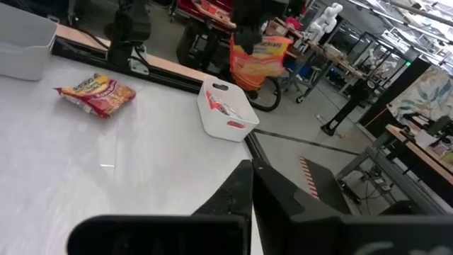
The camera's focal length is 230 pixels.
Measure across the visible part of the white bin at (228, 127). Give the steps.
True size ≈ 18.6 cm
Opposite edges: (198, 101), (258, 122)
Apparent size = √((258 - 198)² + (122 - 101)²) = 64 px
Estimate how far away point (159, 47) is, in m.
2.970
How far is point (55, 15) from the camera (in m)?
2.215
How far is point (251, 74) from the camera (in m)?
0.574
